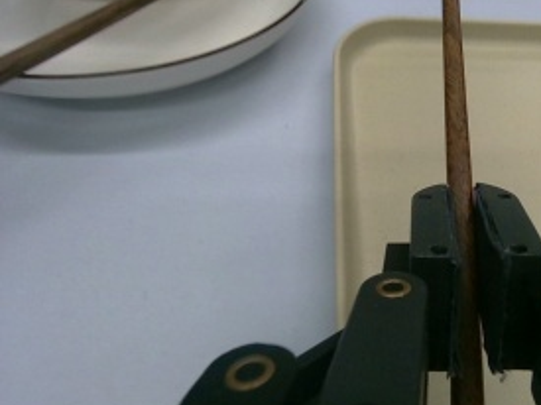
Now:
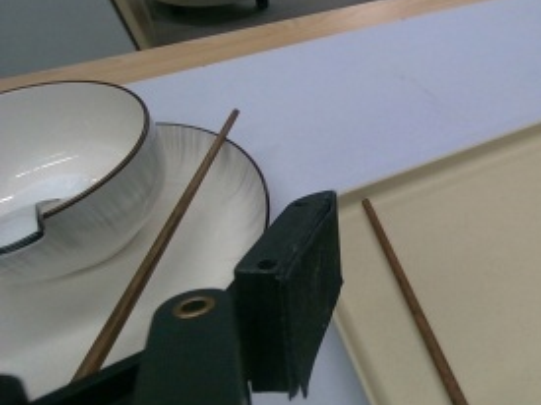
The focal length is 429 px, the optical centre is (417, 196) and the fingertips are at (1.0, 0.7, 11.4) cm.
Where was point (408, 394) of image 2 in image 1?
[384, 225]
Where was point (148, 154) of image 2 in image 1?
out of view
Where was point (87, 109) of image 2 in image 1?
out of view
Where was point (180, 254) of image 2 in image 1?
[207, 15]
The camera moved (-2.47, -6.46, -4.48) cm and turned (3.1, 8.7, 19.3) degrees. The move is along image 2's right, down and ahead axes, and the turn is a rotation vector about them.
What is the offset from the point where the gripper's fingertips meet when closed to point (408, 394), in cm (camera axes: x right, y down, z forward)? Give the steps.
Match in image 1: (384, 225)
Lens distortion: small
With the camera's turn undone = (384, 225) rotated by (-3.1, -8.7, -19.3) degrees = (334, 270)
Parallax in y = 270 - 394 = -124 px
Pixels from centre = 270 - 196 = 74 px
Depth = (focal length * move down - pixels from centre * move ahead) / parallax = (429 * (-6.46) - 74 * (-4.48)) / (-124) = (-2771.34 - (-331.52)) / (-124) = -2439.82 / (-124) = 19.7 cm
Right of the camera = (x - centre x) * depth / focal length = (408 - 417) * 19.7 / 429 = -0.4 cm
Down from the camera = (y - centre y) * depth / focal length = (394 - 196) * 19.7 / 429 = 9.1 cm
Offset = (right, down, depth) - fingertips = (-0.4, 9.1, 19.7) - (1.0, 0.7, 11.4) = (-1.4, 8.4, 8.3) cm
Is that point where the fingertips would close? no
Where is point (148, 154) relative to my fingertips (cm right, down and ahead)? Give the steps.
Match in image 1: out of view, so can't triangulate
Depth by eye ≈ 21.2 cm
Right of the camera = (x - centre x) * depth / focal length = (148 - 417) * 21.2 / 429 = -13.3 cm
Down from the camera = (y - centre y) * depth / focal length = (154 - 196) * 21.2 / 429 = -2.1 cm
Offset = (right, down, depth) - fingertips = (-13.3, -2.1, 21.2) - (1.0, 0.7, 11.4) = (-14.3, -2.8, 9.8) cm
Is that point where the fingertips would close? no
